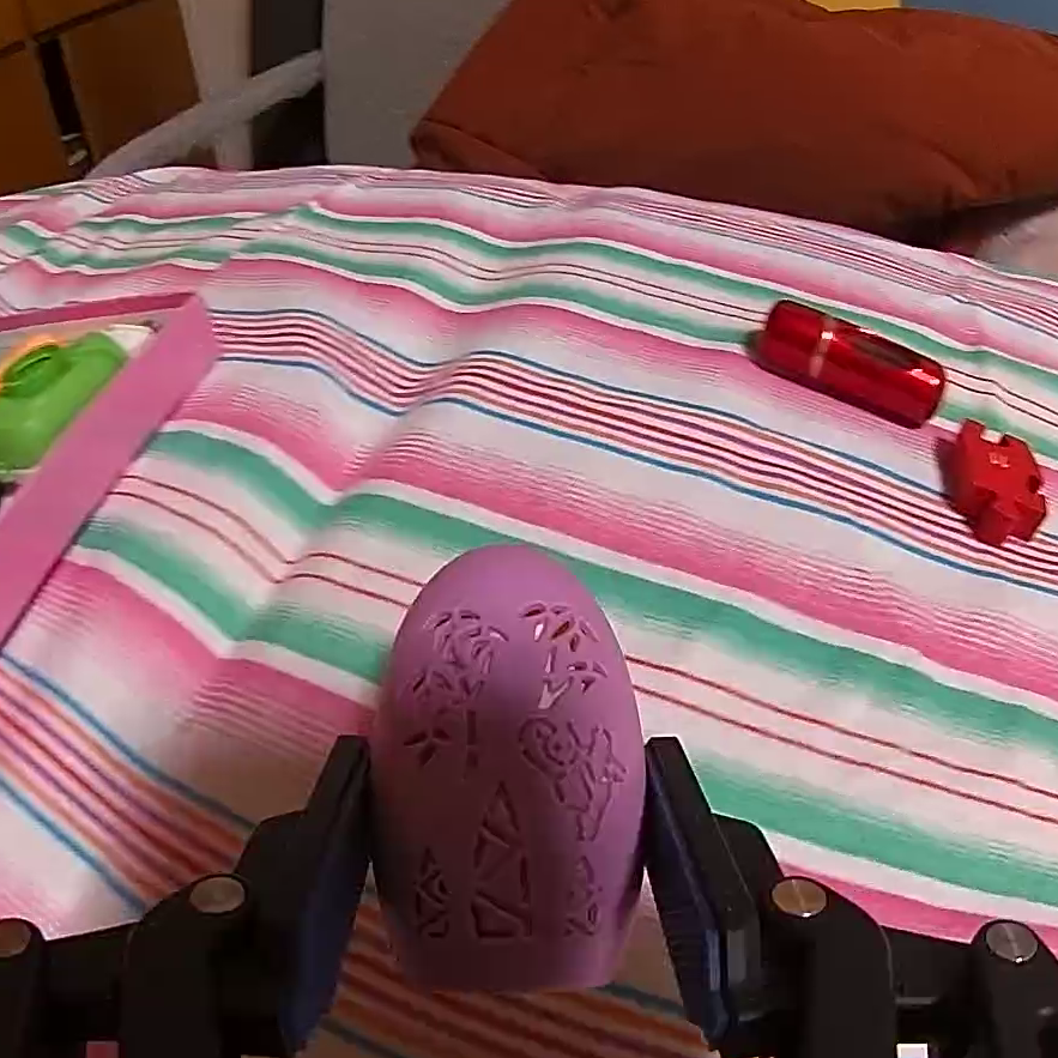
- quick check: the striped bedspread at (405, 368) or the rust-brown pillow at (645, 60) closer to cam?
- the striped bedspread
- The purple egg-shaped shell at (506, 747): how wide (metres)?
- roughly 0.040 m
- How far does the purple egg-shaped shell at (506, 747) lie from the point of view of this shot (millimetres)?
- roughly 100 mm
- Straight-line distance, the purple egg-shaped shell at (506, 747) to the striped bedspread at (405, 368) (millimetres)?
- roughly 207 mm
